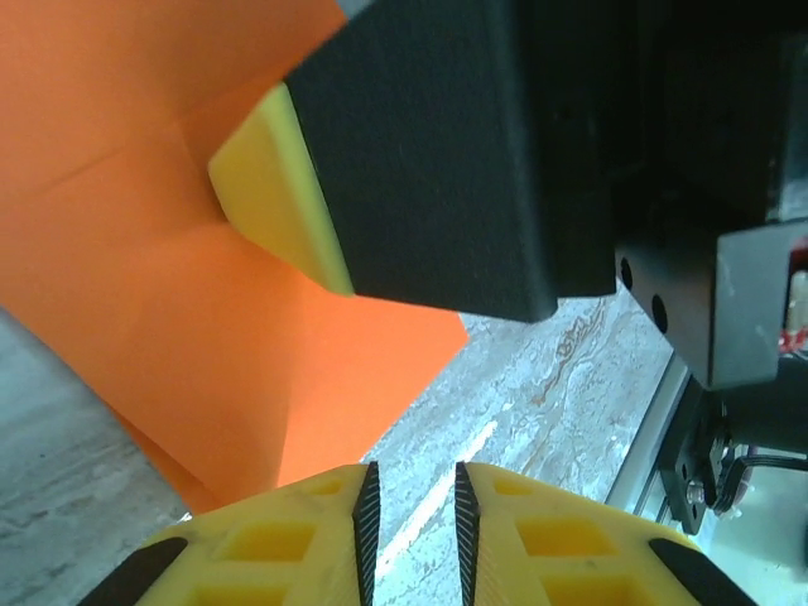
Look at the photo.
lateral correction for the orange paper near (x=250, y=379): left
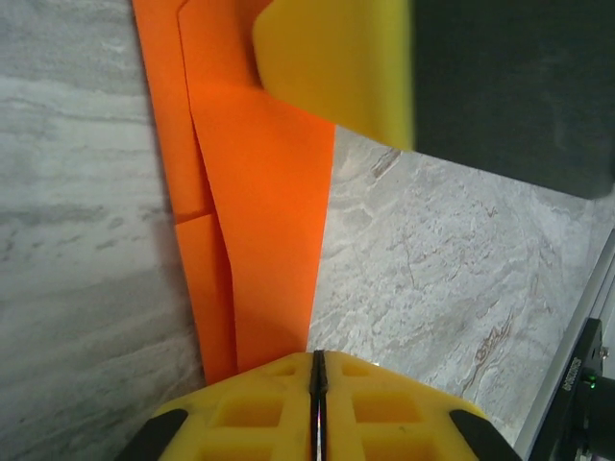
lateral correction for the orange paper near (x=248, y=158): left
